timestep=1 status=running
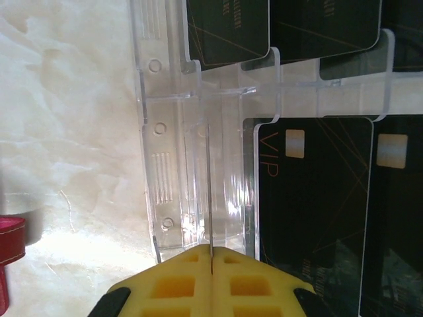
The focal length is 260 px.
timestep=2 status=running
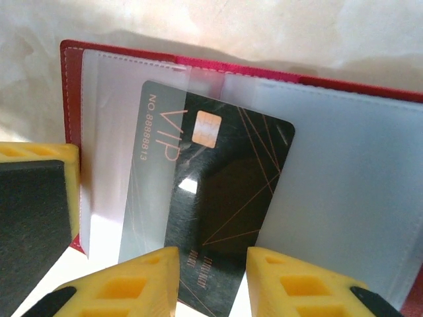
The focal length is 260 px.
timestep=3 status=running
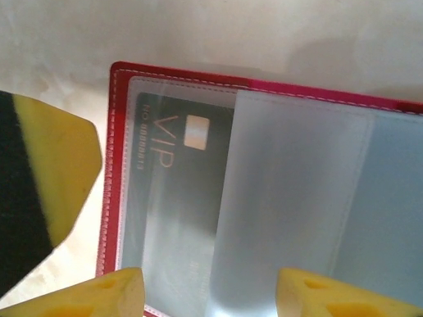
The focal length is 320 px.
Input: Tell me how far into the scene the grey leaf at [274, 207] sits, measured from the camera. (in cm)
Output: 10.1 centimeters
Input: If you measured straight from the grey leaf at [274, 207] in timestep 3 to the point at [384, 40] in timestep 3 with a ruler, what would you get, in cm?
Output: 5.7 centimeters
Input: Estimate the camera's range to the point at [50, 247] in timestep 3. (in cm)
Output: 7.3 centimeters
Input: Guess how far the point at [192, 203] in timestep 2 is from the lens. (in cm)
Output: 10.1 centimeters
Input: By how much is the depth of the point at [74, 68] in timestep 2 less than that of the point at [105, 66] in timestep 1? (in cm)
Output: 3.6 centimeters
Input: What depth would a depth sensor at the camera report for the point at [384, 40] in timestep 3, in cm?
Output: 9.0 centimeters
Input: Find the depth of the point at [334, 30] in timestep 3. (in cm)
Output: 9.5 centimeters
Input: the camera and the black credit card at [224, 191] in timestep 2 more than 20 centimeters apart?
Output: No
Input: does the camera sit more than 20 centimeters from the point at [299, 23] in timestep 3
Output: No
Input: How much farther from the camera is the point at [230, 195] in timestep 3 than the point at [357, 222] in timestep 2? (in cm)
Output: 2.7 centimeters
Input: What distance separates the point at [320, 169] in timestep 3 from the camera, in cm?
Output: 9.5 centimeters
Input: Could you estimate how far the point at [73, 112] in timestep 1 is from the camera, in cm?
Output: 14.9 centimeters
